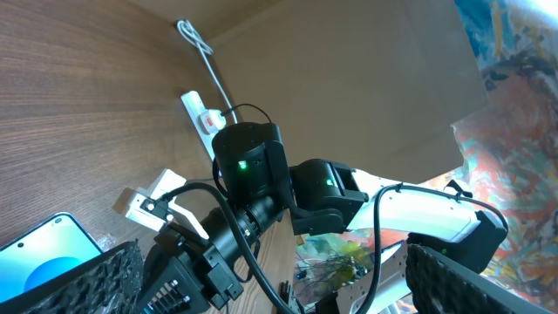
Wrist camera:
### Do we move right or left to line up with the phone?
left

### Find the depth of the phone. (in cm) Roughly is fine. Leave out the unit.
25

